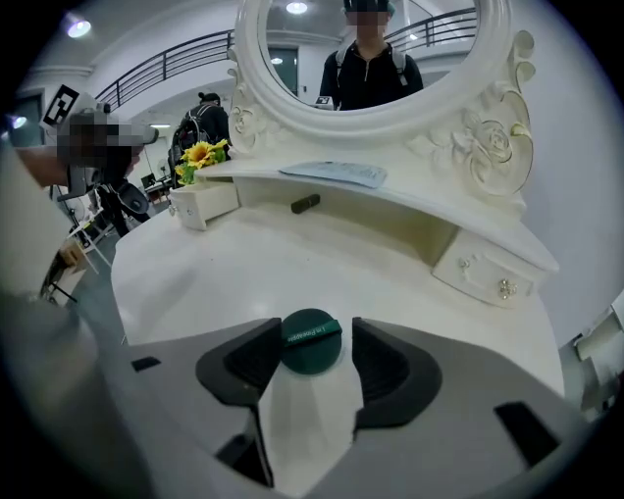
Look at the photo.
[request] What distance is pixel [191, 255] from the camera at?
[reply] 19.9 cm
[request] What distance is pixel [417, 185] from the camera at?
[reply] 17.2 cm
[request] What distance is pixel [214, 293] from the camera at?
[reply] 15.1 cm
[request] What distance is pixel [290, 343] from the camera at?
[reply] 11.1 cm
[request] What distance is pixel [301, 231] from the camera at?
[reply] 24.4 cm
